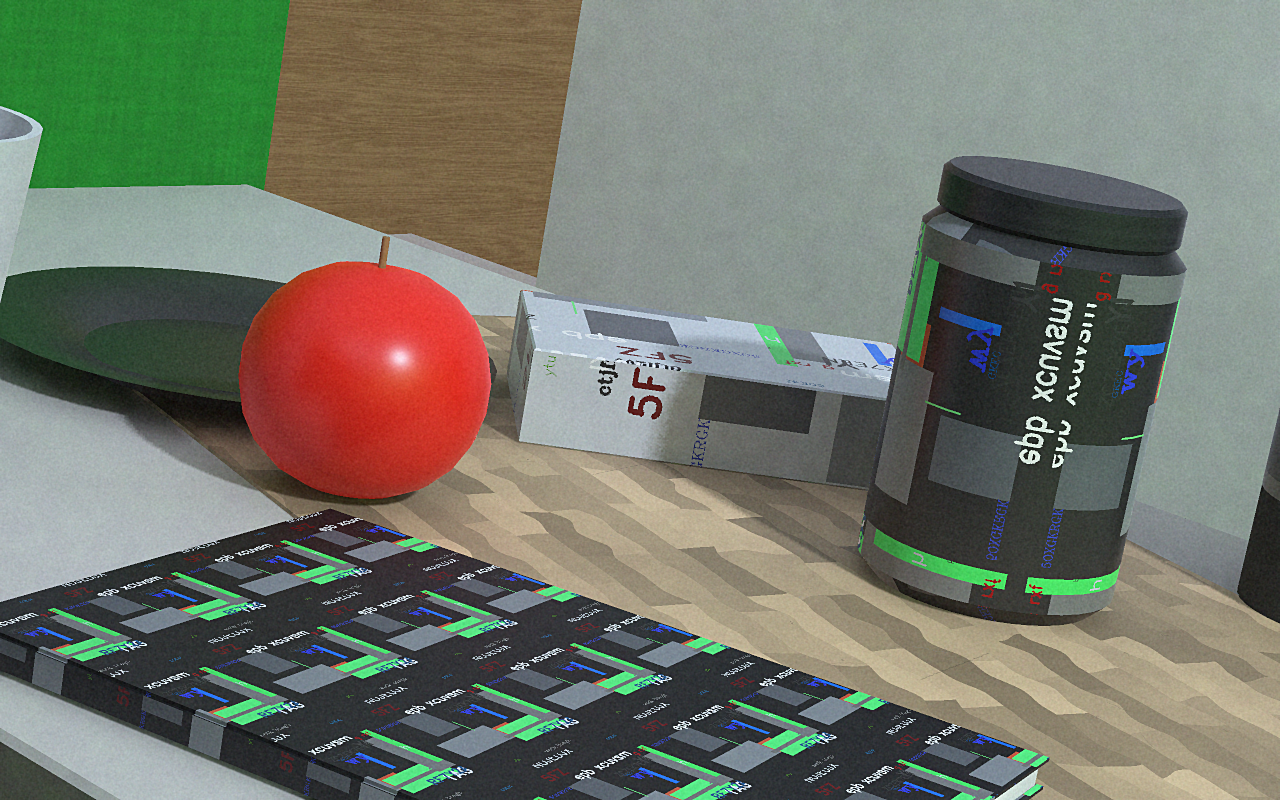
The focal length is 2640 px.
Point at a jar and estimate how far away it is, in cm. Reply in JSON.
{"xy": [1023, 390], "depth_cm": 82.7}
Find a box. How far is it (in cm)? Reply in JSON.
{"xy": [697, 390], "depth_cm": 96.4}
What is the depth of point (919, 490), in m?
0.849
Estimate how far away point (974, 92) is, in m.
1.380
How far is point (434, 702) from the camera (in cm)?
67.2
